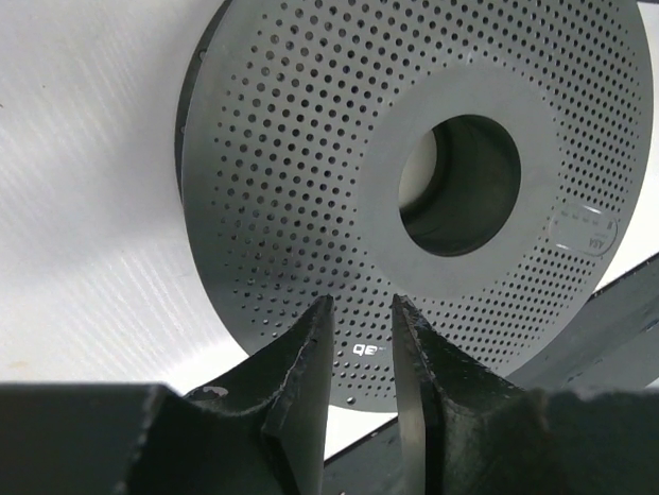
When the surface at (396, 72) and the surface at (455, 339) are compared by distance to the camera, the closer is the surface at (396, 72).
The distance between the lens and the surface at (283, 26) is 13.5 cm.
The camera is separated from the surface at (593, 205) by 19.7 cm.
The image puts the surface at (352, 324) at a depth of 17.7 cm.
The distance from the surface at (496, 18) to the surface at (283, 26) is 7.5 cm.
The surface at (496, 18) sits 15.5 cm from the camera.
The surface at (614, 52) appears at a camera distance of 17.4 cm.
